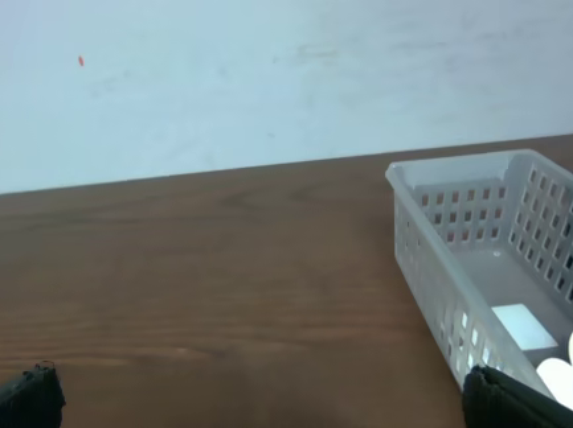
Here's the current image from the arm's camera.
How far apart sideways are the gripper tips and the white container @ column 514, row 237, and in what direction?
Right: 22.9 centimetres
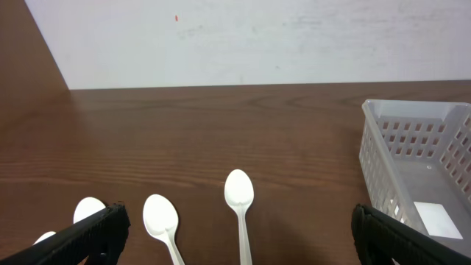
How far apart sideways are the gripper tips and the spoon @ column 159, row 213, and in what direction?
Left: 9.5 centimetres
